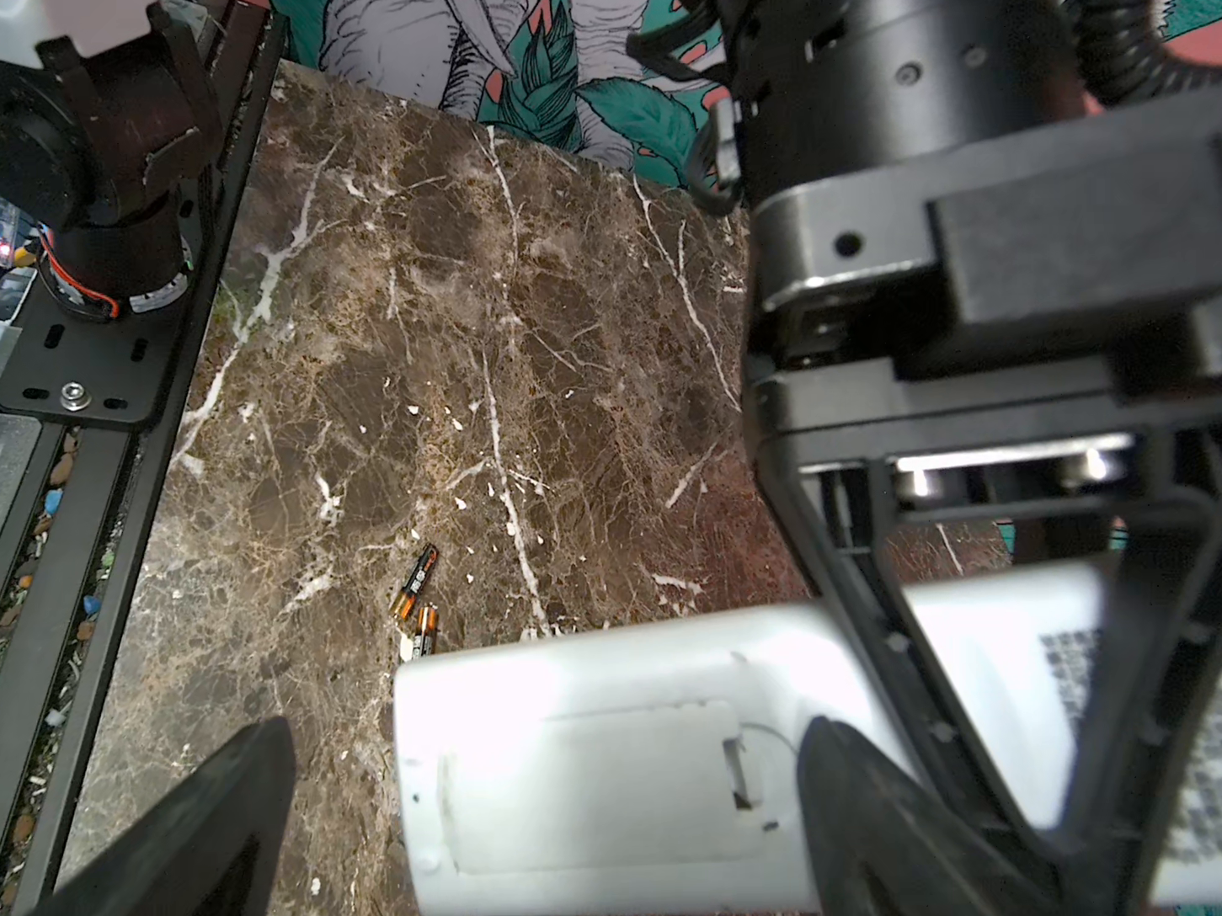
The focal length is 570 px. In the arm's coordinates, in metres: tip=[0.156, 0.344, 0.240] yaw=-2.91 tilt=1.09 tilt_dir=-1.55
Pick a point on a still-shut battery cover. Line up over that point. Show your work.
Still-shut battery cover: pixel (584, 784)
Spot straight below the gripper: (495, 766)
Offset right in the picture: about 0.015 m
Offset up in the picture: about -0.002 m
Picture right, in the arm's axes = (cos(yaw), sin(yaw)) = (cos(-2.91), sin(-2.91)) = (-0.973, -0.230)
Picture up, in the arm's axes = (-sin(yaw), cos(yaw)) = (0.230, -0.973)
Move = offset right * picture right + offset up * picture up = 0.015 * (-0.973, -0.230) + (-0.002) * (0.230, -0.973) = (-0.015, -0.002) m
New position = tip + move = (0.156, 0.344) + (-0.015, -0.002) = (0.141, 0.342) m
Distance to move = sqrt((-0.015)^2 + (-0.002)^2) = 0.015 m
Already lined up (within 0.02 m)? 0.015 < 0.02, so yes
